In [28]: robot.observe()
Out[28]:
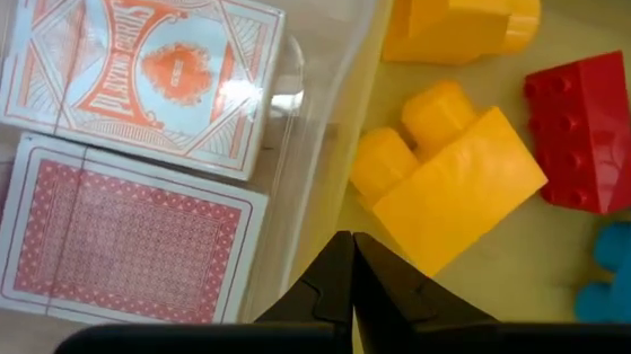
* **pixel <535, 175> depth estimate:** 5.4 inches
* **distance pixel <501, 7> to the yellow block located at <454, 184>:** 2.4 inches
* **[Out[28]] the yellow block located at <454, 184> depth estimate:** 5.4 inches
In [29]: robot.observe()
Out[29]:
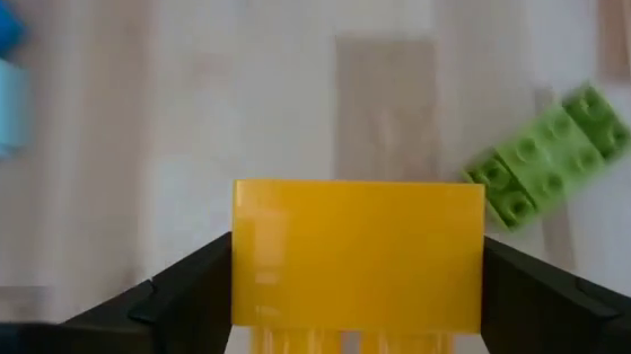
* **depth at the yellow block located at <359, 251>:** 3.5 inches
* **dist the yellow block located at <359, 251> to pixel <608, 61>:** 6.3 inches
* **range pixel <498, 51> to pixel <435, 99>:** 1.5 inches
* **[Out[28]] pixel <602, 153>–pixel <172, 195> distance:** 6.6 inches
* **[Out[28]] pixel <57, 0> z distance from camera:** 5.0 inches
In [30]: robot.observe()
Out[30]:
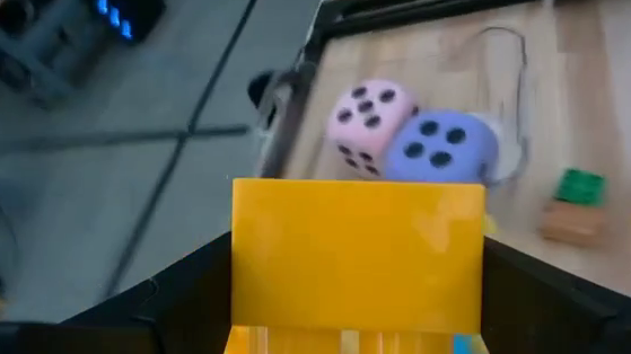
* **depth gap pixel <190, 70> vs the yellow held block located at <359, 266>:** 92.2 inches
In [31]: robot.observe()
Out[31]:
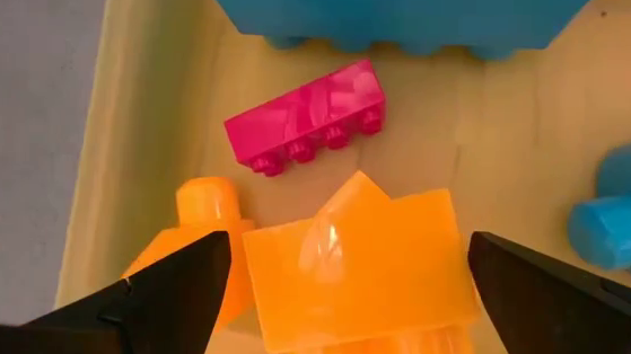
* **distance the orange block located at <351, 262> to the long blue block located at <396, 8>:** 3.5 inches
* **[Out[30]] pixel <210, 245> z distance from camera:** 3.7 inches
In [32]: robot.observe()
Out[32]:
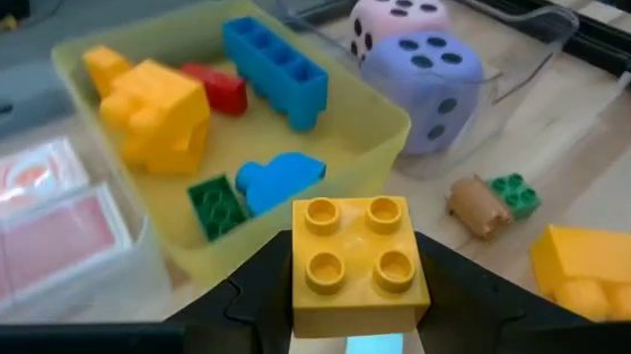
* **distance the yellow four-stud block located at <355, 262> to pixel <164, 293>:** 7.7 inches
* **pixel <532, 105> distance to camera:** 15.3 inches
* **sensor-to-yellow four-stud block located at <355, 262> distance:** 3.4 inches
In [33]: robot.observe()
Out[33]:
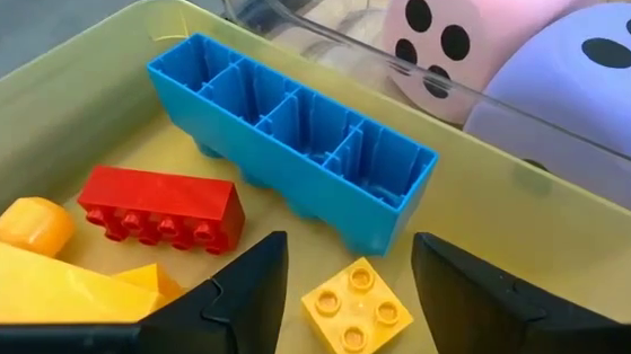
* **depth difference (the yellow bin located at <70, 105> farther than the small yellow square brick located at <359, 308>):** 1.1 inches
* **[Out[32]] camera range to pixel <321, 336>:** 3.6 inches
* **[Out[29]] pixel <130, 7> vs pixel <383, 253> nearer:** Pixel <383, 253>
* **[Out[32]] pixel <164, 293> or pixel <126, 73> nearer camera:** Pixel <164, 293>
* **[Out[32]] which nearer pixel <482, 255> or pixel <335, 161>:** Pixel <482, 255>
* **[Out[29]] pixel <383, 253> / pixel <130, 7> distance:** 6.8 inches
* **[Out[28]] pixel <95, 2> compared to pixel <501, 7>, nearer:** Pixel <501, 7>
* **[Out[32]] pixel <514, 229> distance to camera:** 11.1 inches
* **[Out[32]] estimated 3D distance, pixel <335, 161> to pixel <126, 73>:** 7.1 inches
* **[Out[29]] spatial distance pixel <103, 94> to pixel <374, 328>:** 6.4 inches
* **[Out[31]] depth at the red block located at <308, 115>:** 5.7 inches
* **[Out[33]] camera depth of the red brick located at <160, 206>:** 5.9 inches
